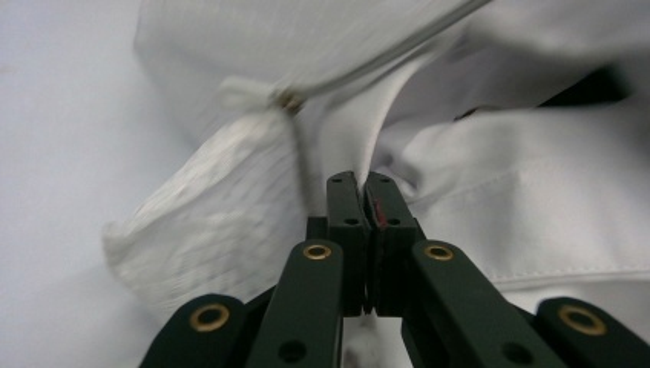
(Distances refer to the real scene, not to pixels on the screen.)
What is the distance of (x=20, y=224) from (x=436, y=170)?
0.168m

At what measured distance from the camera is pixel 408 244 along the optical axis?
0.256 feet

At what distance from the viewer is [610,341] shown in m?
0.051

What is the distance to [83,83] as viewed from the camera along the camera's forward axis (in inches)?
7.32

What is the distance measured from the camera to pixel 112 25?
231 millimetres

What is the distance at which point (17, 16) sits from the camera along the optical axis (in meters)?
0.219

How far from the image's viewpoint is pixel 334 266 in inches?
2.65

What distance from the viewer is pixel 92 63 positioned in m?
0.199

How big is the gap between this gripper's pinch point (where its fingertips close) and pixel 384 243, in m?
0.036

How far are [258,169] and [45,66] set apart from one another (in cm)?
16.3

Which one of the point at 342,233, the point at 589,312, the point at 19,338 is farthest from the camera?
the point at 19,338

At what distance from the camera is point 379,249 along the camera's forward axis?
79 millimetres

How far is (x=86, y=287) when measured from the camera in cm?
11.5

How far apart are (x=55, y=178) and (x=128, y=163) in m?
0.028

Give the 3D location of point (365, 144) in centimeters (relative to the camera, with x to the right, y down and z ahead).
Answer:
(1.2, -1.2, 10.2)

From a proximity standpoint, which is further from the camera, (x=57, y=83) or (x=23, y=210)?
(x=57, y=83)

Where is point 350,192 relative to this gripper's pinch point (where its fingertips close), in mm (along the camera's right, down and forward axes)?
(-3, -5, -21)

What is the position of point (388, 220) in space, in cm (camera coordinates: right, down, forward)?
(1.5, 0.9, 8.1)

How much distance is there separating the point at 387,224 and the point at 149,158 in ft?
0.417

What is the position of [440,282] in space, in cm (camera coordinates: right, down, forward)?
(2.2, 1.9, 6.3)

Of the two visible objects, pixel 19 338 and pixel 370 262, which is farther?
pixel 19 338

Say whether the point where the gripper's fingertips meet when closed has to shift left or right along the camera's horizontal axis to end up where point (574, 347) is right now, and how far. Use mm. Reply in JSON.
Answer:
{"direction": "right", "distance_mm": 29}

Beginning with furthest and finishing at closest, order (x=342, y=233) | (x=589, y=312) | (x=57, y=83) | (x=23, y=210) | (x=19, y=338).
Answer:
(x=57, y=83), (x=23, y=210), (x=19, y=338), (x=342, y=233), (x=589, y=312)

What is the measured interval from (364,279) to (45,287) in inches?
4.36

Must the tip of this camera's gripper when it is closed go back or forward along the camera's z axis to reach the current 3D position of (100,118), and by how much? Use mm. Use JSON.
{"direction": "forward", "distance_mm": 56}

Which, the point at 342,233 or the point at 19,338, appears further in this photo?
the point at 19,338

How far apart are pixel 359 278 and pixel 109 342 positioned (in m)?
0.085
